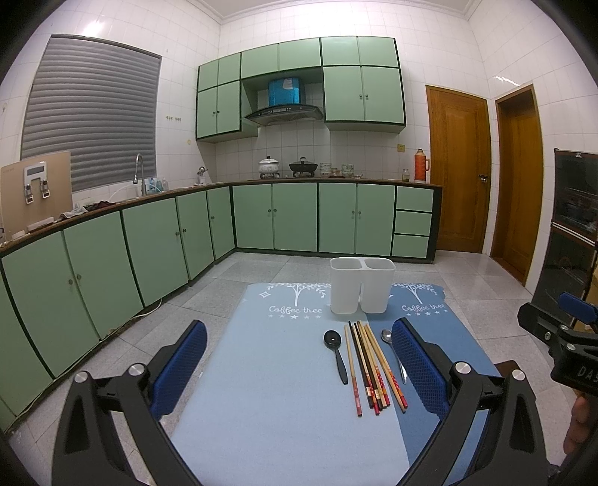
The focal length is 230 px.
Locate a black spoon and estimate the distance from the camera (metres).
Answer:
[335, 353], 0.410 metres

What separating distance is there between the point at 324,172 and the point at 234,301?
4.825 feet

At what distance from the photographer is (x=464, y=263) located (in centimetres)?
203.2

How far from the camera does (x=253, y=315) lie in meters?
0.544

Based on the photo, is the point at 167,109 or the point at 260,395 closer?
the point at 260,395

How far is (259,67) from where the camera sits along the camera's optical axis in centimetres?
184.7

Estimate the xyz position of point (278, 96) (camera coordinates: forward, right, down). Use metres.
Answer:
(2.070, -0.224, -1.729)

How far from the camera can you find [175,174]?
2.118 meters

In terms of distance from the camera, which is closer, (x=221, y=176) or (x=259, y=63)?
(x=259, y=63)

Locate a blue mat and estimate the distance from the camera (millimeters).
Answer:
(283, 392), 329 millimeters

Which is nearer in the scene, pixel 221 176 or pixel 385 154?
pixel 385 154

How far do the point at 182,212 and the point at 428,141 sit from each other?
2.623 metres

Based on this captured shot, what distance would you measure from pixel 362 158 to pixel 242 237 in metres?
1.630

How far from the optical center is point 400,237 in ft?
6.732

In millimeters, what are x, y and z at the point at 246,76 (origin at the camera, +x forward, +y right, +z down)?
(1914, -580, -1965)

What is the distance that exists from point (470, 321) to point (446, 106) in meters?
2.370

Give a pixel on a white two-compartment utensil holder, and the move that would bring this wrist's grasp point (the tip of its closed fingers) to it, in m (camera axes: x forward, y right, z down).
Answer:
[361,285], offset (0.389, 0.146, 0.037)

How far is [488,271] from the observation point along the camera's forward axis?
1801 mm

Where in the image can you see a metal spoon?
(387,336)

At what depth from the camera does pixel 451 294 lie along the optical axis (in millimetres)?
1508

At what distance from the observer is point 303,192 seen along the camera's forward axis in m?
2.147
